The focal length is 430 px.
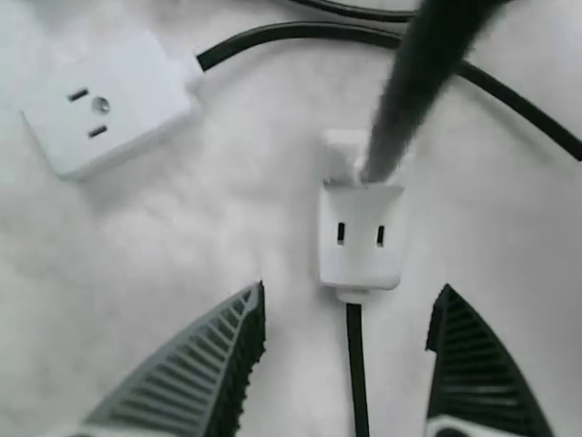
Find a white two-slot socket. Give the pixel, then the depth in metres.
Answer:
(360, 238), 0.134 metres

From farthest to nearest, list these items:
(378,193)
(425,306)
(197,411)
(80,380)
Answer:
1. (80,380)
2. (425,306)
3. (378,193)
4. (197,411)

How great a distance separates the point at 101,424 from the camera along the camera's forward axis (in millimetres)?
80

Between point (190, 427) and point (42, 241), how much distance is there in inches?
4.82

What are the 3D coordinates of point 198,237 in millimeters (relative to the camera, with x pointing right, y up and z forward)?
(-34, -7, 161)

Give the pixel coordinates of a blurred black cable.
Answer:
(416, 73)

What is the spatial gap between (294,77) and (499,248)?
0.296 ft

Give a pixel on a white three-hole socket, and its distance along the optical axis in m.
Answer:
(104,102), 0.138 m

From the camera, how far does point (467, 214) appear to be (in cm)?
14.7

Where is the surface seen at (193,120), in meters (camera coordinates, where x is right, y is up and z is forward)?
(-0.035, 0.035, 0.153)

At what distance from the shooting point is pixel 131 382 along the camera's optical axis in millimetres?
89

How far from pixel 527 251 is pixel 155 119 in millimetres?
130

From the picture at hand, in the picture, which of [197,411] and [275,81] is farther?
[275,81]

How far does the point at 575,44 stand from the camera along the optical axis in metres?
0.133

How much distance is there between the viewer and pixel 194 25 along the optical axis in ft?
0.484

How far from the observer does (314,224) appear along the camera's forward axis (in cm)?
15.4

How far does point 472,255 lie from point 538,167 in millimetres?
35

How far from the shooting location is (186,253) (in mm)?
163

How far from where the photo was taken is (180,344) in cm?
10.0

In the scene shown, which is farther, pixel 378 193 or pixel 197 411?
pixel 378 193
